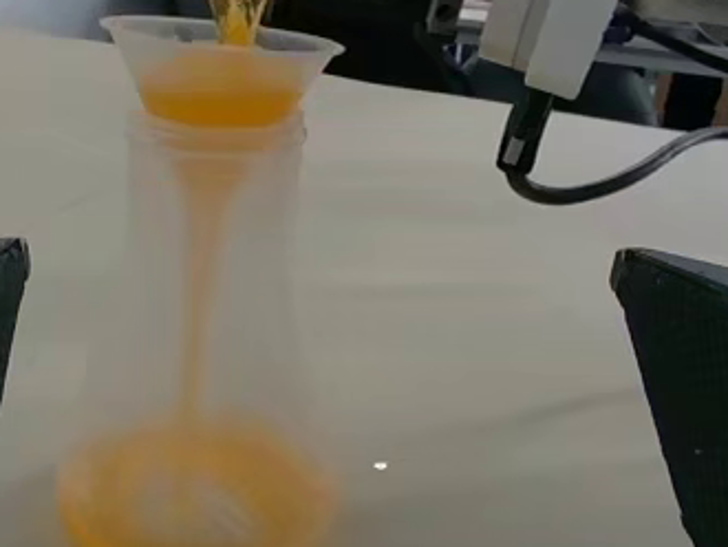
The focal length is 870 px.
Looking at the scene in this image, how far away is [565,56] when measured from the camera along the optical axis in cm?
23.4

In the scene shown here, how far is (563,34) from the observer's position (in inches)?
9.10

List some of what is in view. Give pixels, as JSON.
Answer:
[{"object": "funnel", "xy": [221, 69]}, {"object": "bottle", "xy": [201, 327]}]

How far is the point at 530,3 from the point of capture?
232 mm

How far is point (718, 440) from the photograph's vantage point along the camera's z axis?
0.281 ft

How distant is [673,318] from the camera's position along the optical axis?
9.4 centimetres

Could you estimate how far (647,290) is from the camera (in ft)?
0.327

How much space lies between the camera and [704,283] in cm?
8.8

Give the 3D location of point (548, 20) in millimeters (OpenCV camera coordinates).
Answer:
(48, -66, 231)

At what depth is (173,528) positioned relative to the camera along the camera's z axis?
0.257 metres
